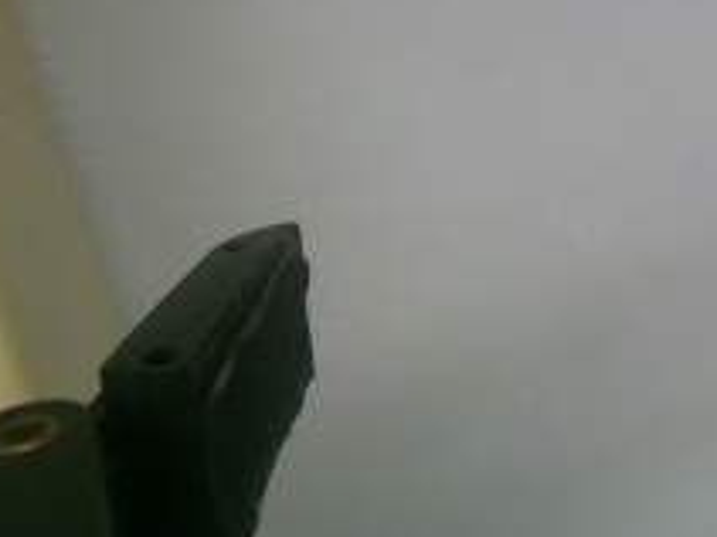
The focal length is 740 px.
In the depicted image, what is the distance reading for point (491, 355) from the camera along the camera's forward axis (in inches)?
11.49

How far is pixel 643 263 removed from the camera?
0.978 feet

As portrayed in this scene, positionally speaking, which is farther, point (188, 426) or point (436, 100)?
point (436, 100)

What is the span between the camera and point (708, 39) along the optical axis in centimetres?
30.1

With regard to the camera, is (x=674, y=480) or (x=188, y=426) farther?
(x=674, y=480)

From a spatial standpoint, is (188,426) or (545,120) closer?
(188,426)

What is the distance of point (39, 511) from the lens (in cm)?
6.0

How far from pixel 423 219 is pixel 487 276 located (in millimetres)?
35

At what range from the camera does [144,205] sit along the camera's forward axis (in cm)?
28.0

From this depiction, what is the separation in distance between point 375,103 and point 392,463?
0.139 meters

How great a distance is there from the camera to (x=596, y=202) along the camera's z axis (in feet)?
0.970

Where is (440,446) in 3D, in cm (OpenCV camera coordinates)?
(3.3, 6.9, 29.1)

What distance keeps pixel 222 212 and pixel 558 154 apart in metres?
0.135

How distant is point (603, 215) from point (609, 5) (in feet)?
0.297

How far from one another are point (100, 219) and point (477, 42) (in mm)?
157

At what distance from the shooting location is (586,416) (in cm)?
29.6

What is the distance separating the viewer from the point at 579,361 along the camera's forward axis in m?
0.296

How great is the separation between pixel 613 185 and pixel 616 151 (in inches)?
0.57

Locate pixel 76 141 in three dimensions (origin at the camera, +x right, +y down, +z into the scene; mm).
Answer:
(-99, -46, 278)

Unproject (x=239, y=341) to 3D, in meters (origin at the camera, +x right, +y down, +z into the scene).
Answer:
(-0.012, 0.007, 0.079)

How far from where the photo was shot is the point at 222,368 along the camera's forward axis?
76 millimetres
